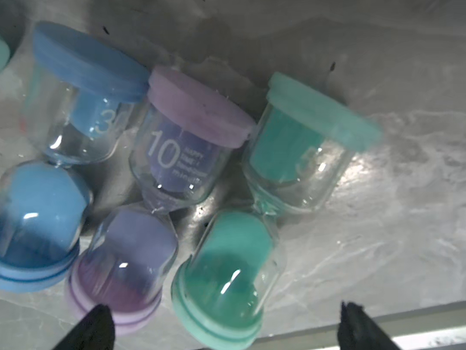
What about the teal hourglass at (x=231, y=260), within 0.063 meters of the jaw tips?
yes

